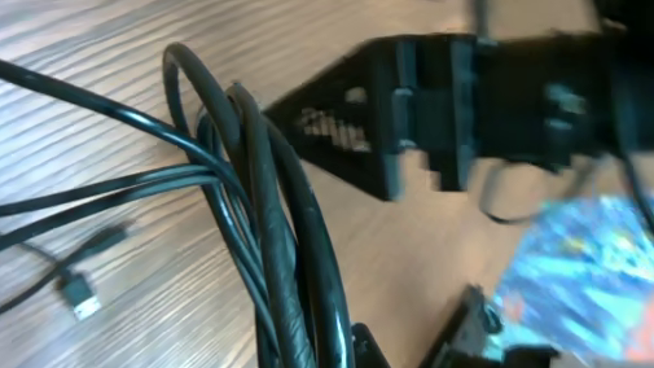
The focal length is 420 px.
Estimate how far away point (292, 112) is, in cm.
20.1
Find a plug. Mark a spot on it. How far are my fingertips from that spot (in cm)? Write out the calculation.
Where the fingertips would meet: at (340, 341), depth: about 9.5 cm
Plug: at (77, 290), depth: about 27.1 cm
Ahead = object depth - fingertip depth = 27.1 - 9.5 = 17.6 cm
Right of the fingertips: about -17.3 cm
Down from the fingertips: about 3.0 cm
Total distance = sqrt(ahead^2 + right^2 + down^2) = sqrt(17.6^2 + (-17.3)^2 + 3.0^2) = 24.9 cm
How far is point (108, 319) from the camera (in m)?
0.285
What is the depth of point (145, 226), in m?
0.309
